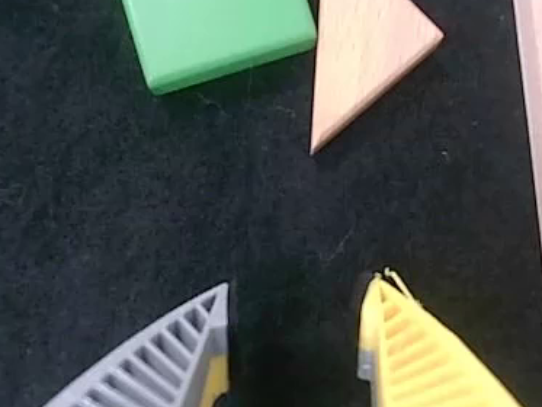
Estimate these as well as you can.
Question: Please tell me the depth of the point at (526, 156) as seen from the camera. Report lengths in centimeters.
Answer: 13.7 centimeters

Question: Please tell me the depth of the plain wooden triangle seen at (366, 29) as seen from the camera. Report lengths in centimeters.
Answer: 13.1 centimeters

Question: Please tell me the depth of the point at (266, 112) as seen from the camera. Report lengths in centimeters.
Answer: 13.8 centimeters

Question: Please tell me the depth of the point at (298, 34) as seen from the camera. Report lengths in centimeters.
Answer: 13.0 centimeters

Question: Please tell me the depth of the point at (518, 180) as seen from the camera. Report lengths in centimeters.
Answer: 13.7 centimeters

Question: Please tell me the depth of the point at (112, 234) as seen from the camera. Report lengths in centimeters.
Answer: 13.5 centimeters

